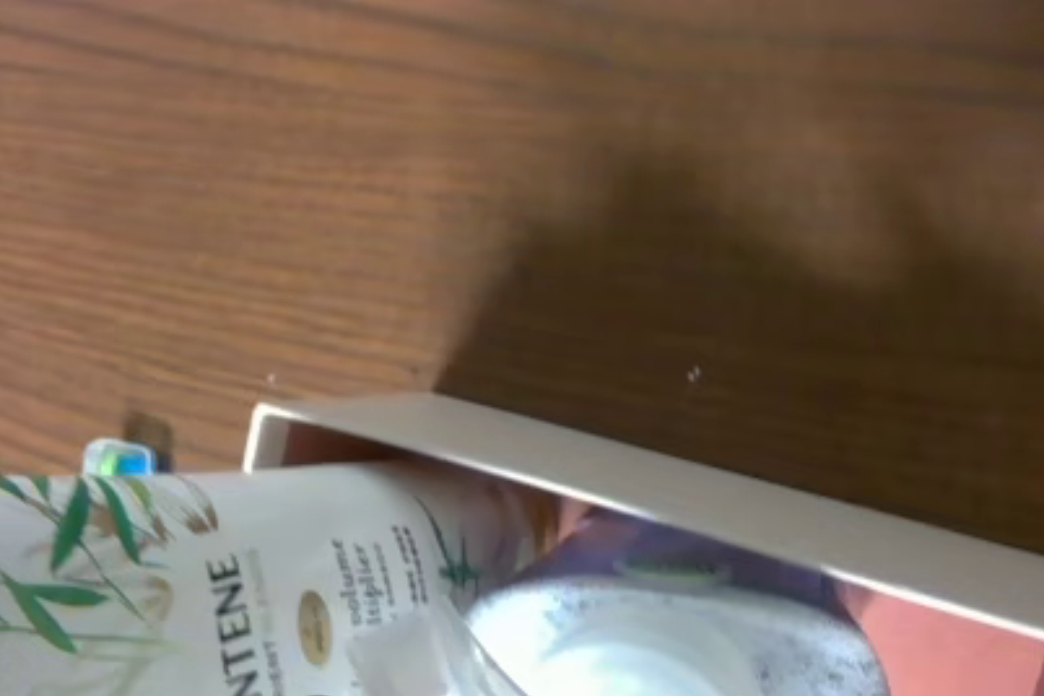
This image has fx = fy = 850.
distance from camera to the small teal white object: 0.313 m.
